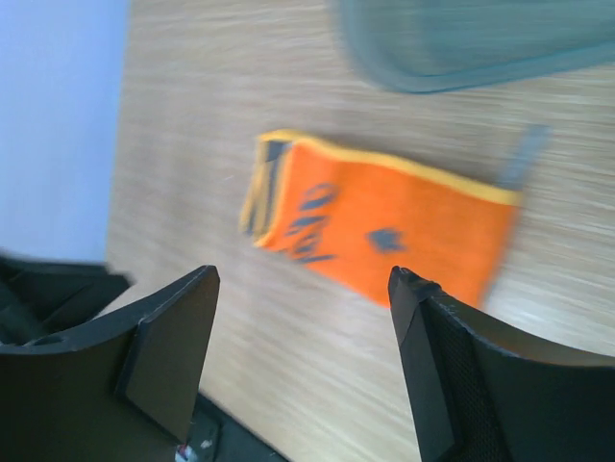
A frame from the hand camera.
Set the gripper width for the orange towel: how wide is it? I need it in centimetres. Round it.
~13 cm.

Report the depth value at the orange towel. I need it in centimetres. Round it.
~35 cm.

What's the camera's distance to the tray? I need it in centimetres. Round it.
~30 cm.

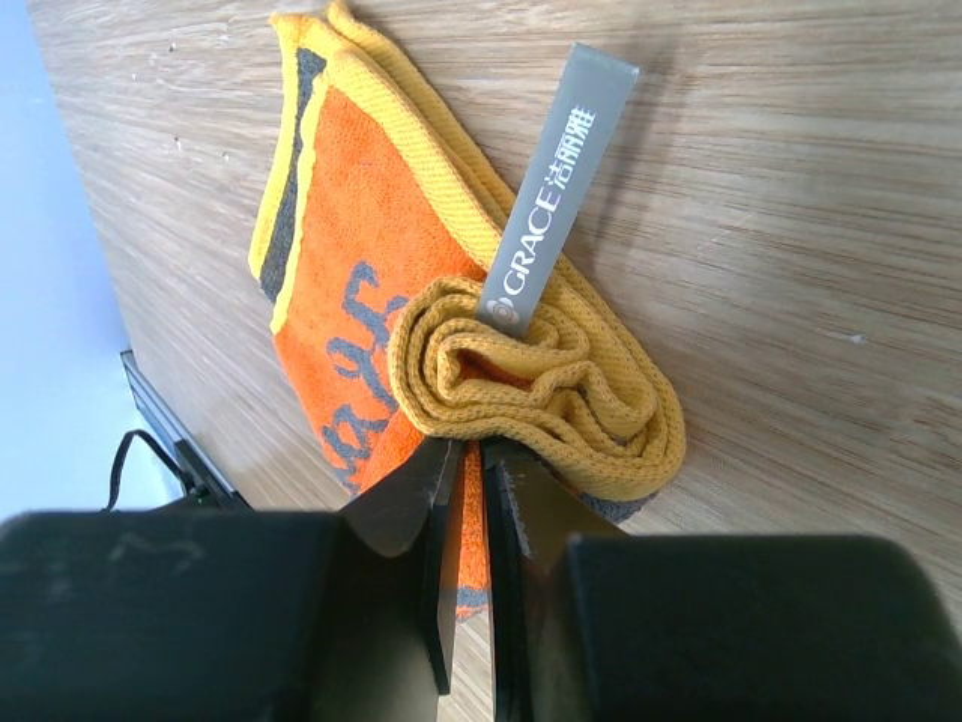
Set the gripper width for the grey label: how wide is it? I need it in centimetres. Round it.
~1 cm.

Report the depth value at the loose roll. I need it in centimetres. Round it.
~12 cm.

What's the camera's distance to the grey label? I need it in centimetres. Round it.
~11 cm.

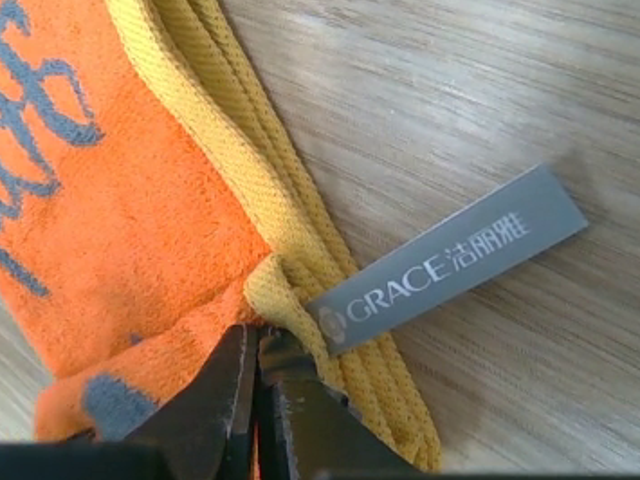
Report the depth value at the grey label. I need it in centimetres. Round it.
~12 cm.

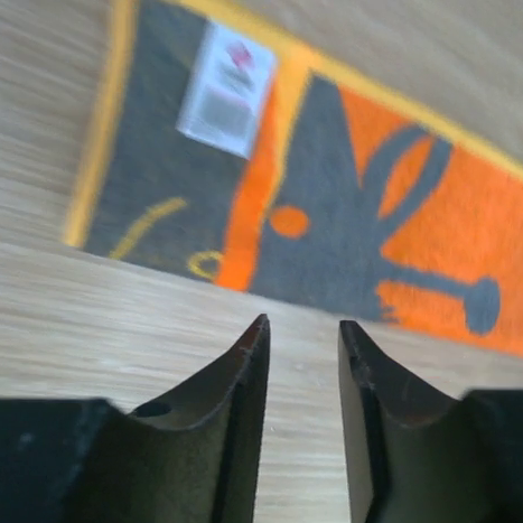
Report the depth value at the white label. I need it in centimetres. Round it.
~20 cm.

